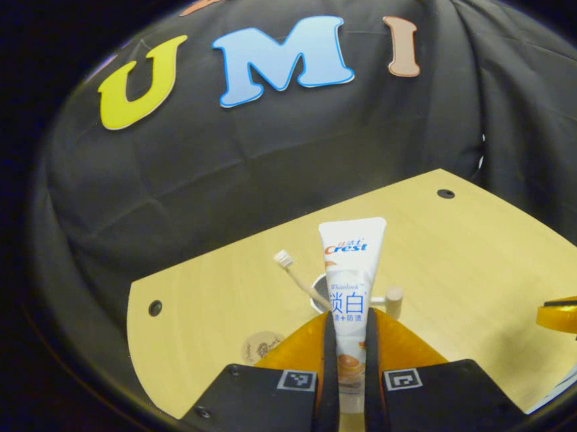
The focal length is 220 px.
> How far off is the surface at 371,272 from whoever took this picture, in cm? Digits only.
11.8
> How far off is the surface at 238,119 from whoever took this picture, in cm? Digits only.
51.7
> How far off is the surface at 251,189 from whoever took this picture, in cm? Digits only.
62.8
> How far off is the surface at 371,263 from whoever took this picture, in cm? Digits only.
11.9
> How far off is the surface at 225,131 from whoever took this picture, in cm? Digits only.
52.6
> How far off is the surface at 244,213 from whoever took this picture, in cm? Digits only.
66.9
